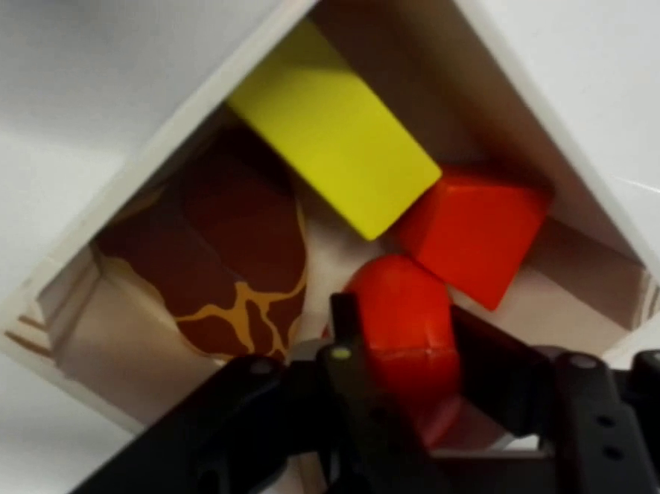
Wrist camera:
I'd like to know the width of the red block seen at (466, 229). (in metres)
Approx. 0.035 m

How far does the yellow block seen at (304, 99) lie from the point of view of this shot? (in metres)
Approx. 0.140 m

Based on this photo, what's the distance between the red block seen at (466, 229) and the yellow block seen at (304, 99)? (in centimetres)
Approx. 6.1 cm

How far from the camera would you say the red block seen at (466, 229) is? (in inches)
Approx. 6.3 in

